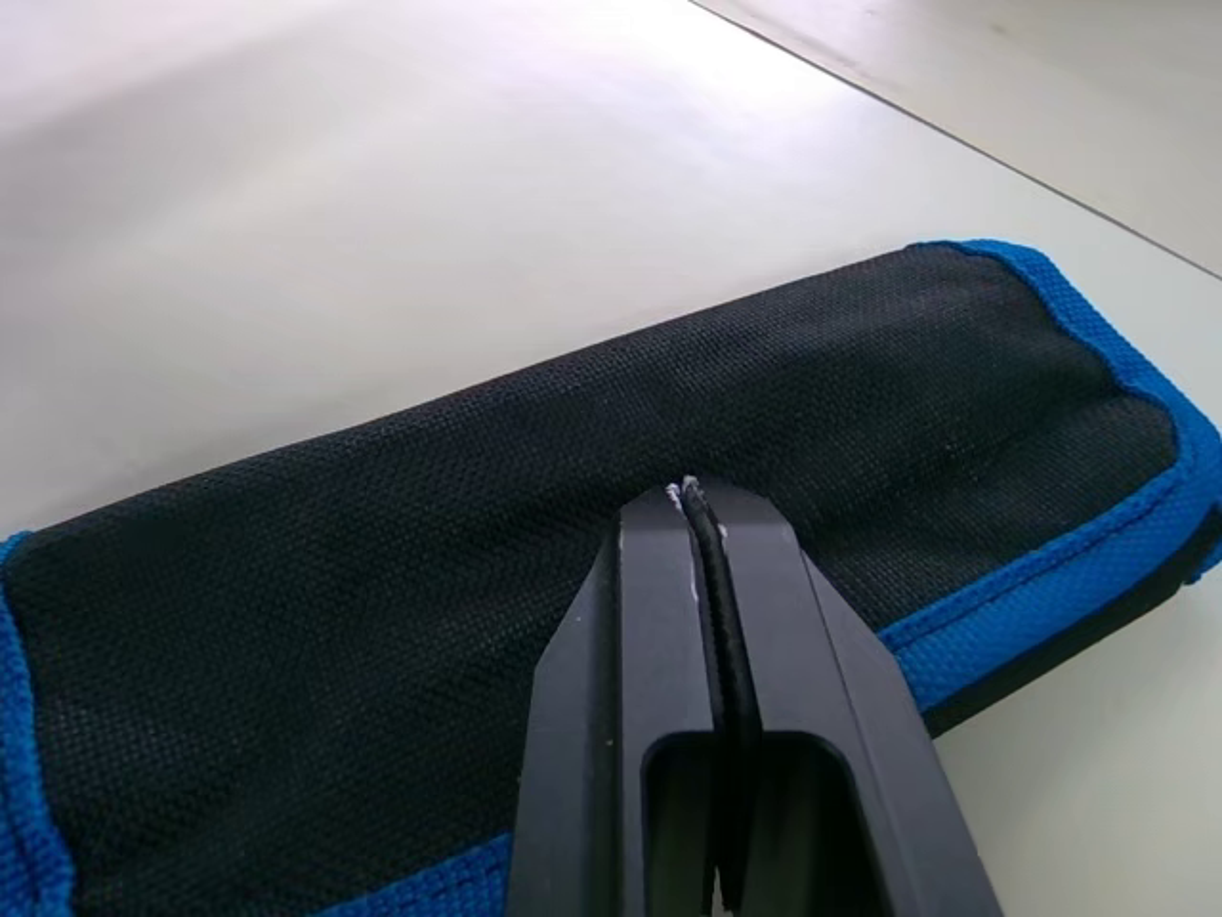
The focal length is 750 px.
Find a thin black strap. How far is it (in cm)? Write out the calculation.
Pixel: (718, 631)
Opposite edges: (711, 511), (744, 878)
Size in the image = sqrt((744 - 711)**2 + (878 - 511)**2) = 368 px
True size ~ 3.3 cm
Distance from the camera = focal length * true size / size in the image = 750 * 3.3 / 368 = 6.7 cm
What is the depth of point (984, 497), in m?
0.103
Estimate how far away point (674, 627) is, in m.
0.063
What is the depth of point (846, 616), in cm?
6.5
